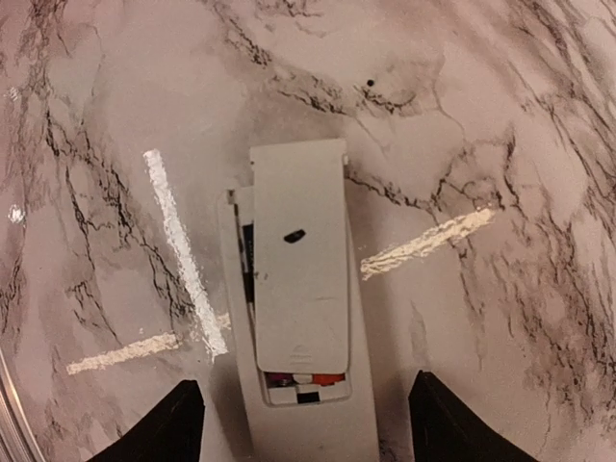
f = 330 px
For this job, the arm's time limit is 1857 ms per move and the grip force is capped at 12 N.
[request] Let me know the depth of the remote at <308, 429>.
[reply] 79 mm.
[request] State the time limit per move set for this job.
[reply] The time limit is 1857 ms per move.
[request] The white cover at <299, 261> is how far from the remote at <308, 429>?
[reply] 46 mm.
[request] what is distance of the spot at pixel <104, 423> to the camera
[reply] 105 mm.
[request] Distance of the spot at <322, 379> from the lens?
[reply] 81 mm.
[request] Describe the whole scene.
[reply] A long, pale device lies on a marble-patterned surface, with a loose-looking white cover resting over an opening in it. Bits of red, black and white show inside the opening. Pale and gold-toned strips mark the surface around it, and dark gripper tips show at the bottom edge.
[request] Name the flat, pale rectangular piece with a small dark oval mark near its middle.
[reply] A white cover
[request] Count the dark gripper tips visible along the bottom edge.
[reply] There are two dark gripper tips.
